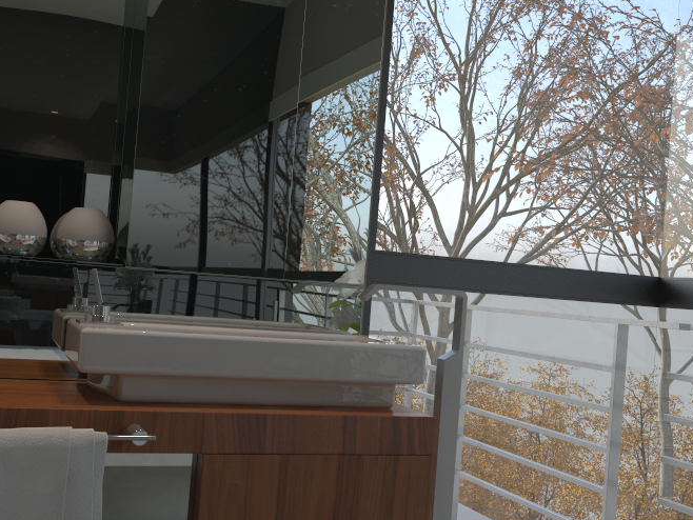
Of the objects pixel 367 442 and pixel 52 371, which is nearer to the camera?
pixel 367 442

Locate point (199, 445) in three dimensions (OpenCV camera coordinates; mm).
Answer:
(-289, 367, 1846)

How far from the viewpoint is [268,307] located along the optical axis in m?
2.38

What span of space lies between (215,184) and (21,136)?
51 cm

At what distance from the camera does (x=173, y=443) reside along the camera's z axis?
1.83 metres

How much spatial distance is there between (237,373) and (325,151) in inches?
29.1

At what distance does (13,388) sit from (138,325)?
306mm

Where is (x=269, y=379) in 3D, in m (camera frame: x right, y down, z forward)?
(-0.16, 0.25, 1.97)

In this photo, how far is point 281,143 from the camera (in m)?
2.37

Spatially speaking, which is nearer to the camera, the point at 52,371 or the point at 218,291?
the point at 52,371

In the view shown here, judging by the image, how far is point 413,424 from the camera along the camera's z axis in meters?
2.01

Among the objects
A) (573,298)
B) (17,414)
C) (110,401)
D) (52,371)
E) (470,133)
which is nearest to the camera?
(17,414)

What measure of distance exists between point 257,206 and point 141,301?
14.5 inches

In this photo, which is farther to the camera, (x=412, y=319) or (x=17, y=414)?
(x=412, y=319)

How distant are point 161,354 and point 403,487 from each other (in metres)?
0.59

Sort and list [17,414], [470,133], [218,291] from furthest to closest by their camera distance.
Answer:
[470,133] → [218,291] → [17,414]

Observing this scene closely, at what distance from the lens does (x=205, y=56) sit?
2306mm

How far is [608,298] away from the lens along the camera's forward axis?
9.11ft

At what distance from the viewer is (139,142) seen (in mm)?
2247

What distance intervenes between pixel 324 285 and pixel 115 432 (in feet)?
2.61

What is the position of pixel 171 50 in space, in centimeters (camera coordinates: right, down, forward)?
(-42, -51, 227)

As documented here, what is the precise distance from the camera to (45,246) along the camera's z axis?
2397 mm

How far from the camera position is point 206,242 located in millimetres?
2306
